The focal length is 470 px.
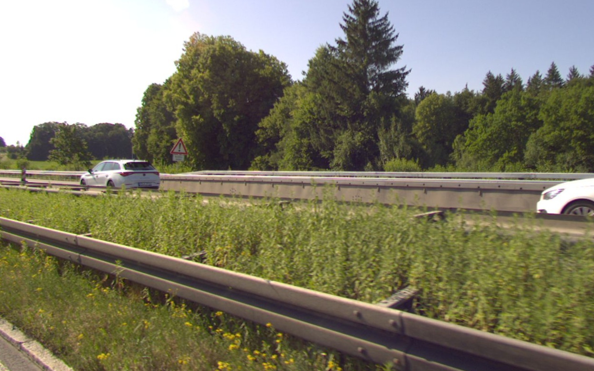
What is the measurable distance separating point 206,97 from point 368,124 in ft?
108

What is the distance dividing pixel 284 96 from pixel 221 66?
9.63 metres

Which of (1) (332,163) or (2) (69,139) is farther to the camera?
(2) (69,139)

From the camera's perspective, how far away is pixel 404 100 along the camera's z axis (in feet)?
121

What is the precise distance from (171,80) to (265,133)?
19.4 metres

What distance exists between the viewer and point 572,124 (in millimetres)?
67809

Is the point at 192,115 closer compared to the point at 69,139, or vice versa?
the point at 69,139

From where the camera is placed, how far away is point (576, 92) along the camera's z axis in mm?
70365

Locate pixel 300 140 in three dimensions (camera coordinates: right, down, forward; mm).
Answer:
(335, -4055, 43300)

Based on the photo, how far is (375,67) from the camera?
133ft

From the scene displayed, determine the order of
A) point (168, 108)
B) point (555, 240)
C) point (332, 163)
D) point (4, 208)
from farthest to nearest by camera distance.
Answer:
1. point (168, 108)
2. point (332, 163)
3. point (4, 208)
4. point (555, 240)

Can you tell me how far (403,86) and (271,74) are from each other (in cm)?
3141

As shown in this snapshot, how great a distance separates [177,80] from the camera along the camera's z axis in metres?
69.3

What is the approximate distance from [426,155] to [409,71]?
863 centimetres

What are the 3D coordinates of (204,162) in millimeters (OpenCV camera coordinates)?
(-13124, -3246, 69279)

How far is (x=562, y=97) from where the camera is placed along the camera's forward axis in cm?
7097

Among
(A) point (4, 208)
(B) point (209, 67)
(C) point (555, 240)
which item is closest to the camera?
(C) point (555, 240)

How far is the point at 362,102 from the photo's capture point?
123ft

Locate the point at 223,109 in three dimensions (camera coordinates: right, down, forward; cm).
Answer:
(-950, -962, 6231)

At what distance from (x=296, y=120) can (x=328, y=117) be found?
7346 millimetres

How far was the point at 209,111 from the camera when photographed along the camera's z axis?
63.6m

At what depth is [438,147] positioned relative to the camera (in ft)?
113

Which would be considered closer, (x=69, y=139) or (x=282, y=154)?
(x=282, y=154)
